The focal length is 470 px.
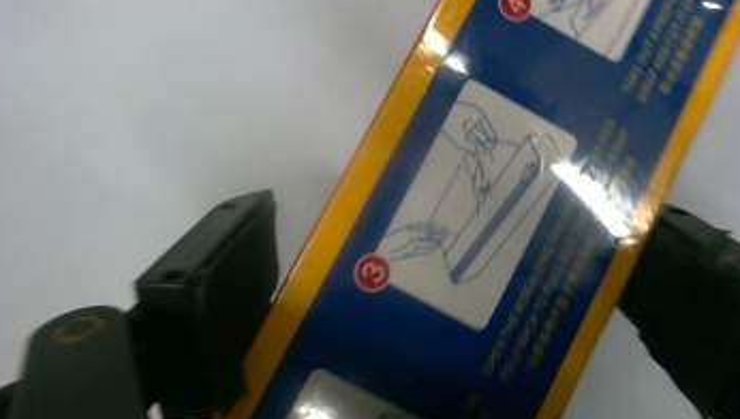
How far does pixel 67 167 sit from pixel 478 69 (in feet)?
0.405

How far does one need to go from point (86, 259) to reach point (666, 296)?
14.4 cm

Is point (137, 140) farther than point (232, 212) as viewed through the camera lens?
Yes

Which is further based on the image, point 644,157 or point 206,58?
point 206,58

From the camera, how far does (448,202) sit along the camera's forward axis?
74mm

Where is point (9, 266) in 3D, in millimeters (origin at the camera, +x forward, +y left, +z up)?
(138, 102, -16)

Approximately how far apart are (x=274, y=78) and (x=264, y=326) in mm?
86

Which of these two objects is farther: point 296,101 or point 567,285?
point 296,101

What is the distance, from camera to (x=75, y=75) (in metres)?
0.140

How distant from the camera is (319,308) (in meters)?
0.074

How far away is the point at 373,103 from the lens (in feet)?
0.450

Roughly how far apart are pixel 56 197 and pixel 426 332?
120mm

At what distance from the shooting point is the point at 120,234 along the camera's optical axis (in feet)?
0.450

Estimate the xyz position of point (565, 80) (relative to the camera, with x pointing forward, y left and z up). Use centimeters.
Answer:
(7.5, -3.3, 2.1)

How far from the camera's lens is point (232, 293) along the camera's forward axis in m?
0.075

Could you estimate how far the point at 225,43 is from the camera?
13.9cm

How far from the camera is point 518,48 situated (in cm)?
7.5

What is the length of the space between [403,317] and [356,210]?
0.73 inches

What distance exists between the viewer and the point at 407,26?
5.43 inches

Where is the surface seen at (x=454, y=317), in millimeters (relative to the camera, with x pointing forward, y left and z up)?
(74, -14, -17)

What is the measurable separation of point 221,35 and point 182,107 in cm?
2.4
